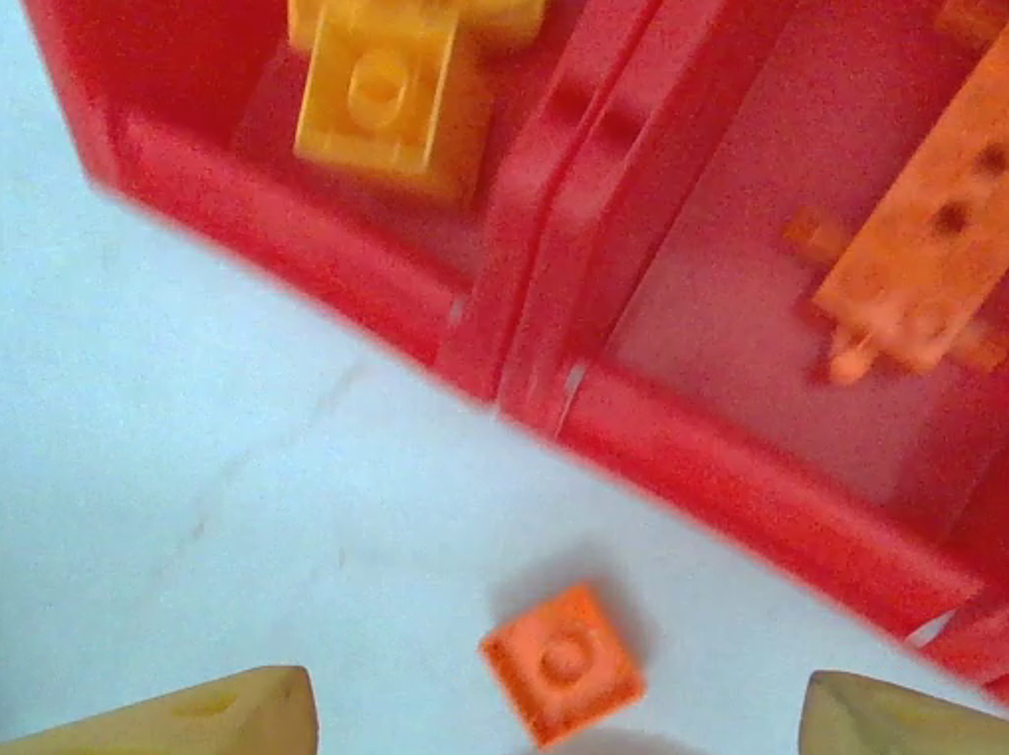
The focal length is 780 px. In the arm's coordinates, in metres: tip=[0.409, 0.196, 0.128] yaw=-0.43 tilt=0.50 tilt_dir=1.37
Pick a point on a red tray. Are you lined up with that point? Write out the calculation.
Red tray: pixel (752, 488)
Going straight down, the gripper lands at: (610, 564)
Error right in the image ~ 0.031 m
Error up in the image ~ 0.023 m
Image right, in the arm's axes = (cos(yaw), sin(yaw)) = (cos(-0.43), sin(-0.43)) = (0.909, -0.417)
Image up, in the arm's axes = (-sin(yaw), cos(yaw)) = (0.417, 0.909)
Move = error right * image right + error up * image up = 0.031 * (0.909, -0.417) + 0.023 * (0.417, 0.909) = (0.038, 0.008) m
Target = tip + move = (0.409, 0.196) + (0.038, 0.008) = (0.447, 0.204) m
Length of the move = sqrt(0.038**2 + 0.008**2) = 0.039 m
Lined up (within 0.02 m)? 0.039 >= 0.02, so no
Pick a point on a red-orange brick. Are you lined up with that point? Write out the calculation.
Red-orange brick: pixel (940, 211)
Going straight down, the gripper lands at: (610, 564)
Error right in the image ~ 0.075 m
Error up in the image ~ 0.085 m
Image right, in the arm's axes = (cos(yaw), sin(yaw)) = (cos(-0.43), sin(-0.43)) = (0.909, -0.417)
Image up, in the arm's axes = (-sin(yaw), cos(yaw)) = (0.417, 0.909)
Move = error right * image right + error up * image up = 0.075 * (0.909, -0.417) + 0.085 * (0.417, 0.909) = (0.104, 0.046) m
Target = tip + move = (0.409, 0.196) + (0.104, 0.046) = (0.513, 0.242) m
Length of the move = sqrt(0.104**2 + 0.046**2) = 0.114 m
Lined up (within 0.02 m)? 0.114 >= 0.02, so no
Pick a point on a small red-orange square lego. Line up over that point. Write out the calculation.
Small red-orange square lego: pixel (563, 662)
Going straight down, the gripper lands at: (610, 564)
Error right in the image ~ -0.011 m
Error up in the image ~ -0.024 m
Image right, in the arm's axes = (cos(yaw), sin(yaw)) = (cos(-0.43), sin(-0.43)) = (0.909, -0.417)
Image up, in the arm's axes = (-sin(yaw), cos(yaw)) = (0.417, 0.909)
Move = error right * image right + error up * image up = -0.011 * (0.909, -0.417) + (-0.024) * (0.417, 0.909) = (-0.020, -0.017) m
Target = tip + move = (0.409, 0.196) + (-0.020, -0.017) = (0.389, 0.179) m
Length of the move = sqrt((-0.020)**2 + (-0.017)**2) = 0.026 m
Already lined up (within 0.02 m)? 0.026 >= 0.02, so no
